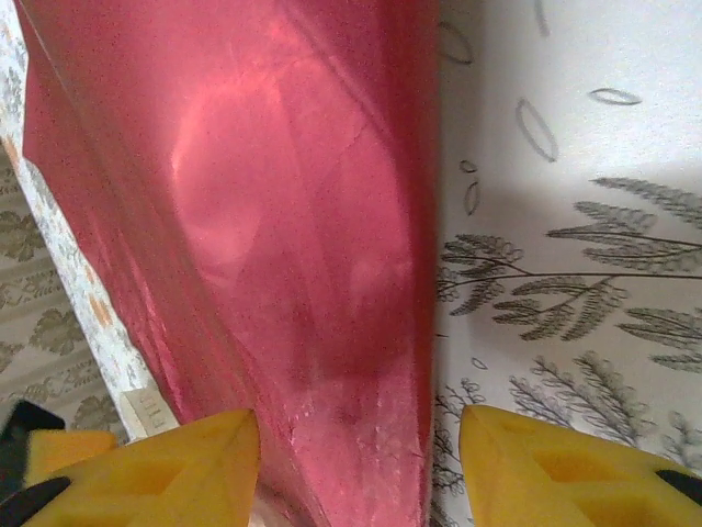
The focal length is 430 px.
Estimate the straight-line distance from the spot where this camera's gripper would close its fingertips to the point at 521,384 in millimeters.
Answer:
41

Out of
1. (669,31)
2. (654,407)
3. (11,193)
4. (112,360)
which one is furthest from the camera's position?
(11,193)

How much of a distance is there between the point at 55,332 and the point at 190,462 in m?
0.666

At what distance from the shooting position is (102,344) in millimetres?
494

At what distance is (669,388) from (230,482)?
82 millimetres

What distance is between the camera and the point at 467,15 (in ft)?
0.269

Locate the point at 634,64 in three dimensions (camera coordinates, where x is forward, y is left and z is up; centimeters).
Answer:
(6.7, -4.4, 3.1)

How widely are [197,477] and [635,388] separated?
0.271ft

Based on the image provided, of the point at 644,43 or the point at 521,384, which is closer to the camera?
the point at 644,43

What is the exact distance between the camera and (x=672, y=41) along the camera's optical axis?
6.3 centimetres

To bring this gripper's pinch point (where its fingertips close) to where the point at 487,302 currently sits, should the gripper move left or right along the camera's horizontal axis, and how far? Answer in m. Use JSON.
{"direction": "right", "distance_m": 0.031}

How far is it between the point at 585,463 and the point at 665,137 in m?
0.055

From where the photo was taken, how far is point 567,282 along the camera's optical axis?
8.7cm

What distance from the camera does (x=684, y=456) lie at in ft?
0.271

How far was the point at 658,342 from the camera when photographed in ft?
0.258

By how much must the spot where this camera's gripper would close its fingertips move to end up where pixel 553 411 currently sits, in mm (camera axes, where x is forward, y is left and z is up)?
(6, -46, 1)

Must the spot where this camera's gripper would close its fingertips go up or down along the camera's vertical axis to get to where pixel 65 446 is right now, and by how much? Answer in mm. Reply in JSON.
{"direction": "down", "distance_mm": 58}

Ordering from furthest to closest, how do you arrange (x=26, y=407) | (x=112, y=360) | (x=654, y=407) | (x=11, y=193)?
1. (x=11, y=193)
2. (x=112, y=360)
3. (x=26, y=407)
4. (x=654, y=407)

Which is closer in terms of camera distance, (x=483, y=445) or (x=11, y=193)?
(x=483, y=445)

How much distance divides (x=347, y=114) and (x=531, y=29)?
0.037 meters

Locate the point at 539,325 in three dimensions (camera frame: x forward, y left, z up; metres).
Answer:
(0.095, -0.041, -0.014)

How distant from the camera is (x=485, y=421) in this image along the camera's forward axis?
0.261ft

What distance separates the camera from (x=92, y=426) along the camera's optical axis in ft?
2.084

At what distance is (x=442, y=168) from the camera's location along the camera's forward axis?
9.8cm

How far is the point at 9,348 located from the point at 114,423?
0.604ft

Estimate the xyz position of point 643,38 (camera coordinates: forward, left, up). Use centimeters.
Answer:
(6.5, -4.5, 3.5)
